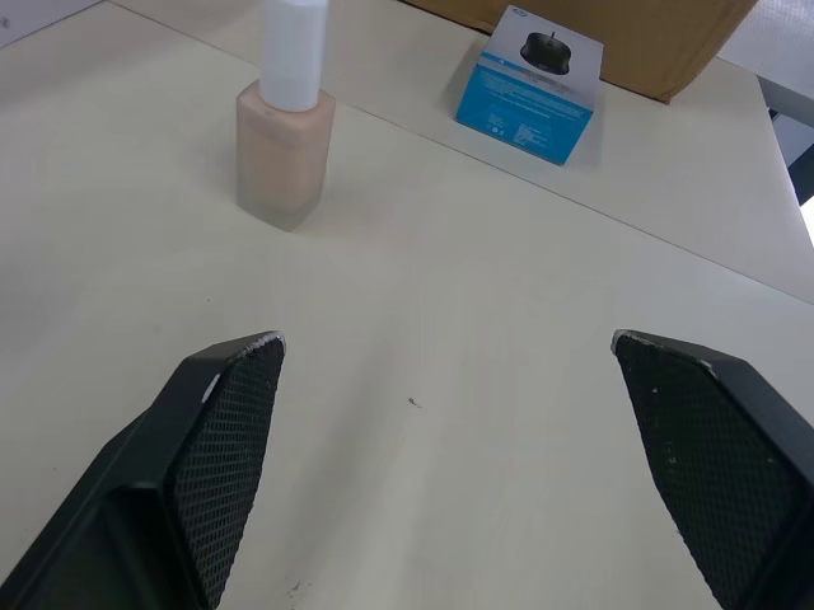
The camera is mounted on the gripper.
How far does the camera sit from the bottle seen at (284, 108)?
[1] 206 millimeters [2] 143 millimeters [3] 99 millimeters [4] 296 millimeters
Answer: 1
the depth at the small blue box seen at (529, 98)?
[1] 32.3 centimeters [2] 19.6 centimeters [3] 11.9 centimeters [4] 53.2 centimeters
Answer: 1
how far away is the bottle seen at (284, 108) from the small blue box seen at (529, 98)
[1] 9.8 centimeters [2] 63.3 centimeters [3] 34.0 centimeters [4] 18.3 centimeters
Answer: 4
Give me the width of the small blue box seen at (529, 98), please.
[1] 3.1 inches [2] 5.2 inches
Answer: 1
